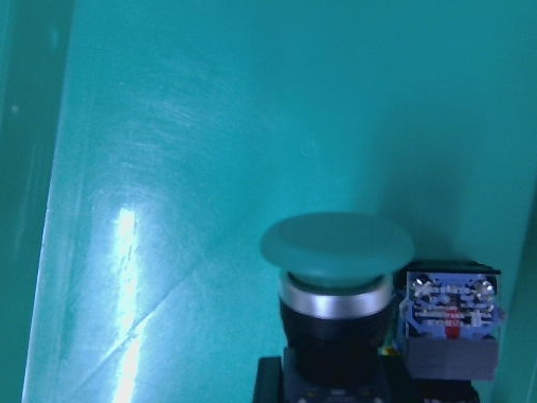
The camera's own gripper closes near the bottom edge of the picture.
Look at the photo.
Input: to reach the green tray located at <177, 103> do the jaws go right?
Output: no
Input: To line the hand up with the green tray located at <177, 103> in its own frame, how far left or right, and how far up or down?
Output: left 5.8 cm, up 9.5 cm
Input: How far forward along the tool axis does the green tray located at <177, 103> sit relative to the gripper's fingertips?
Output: about 4.7 cm
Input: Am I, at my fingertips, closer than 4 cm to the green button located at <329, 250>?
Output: no
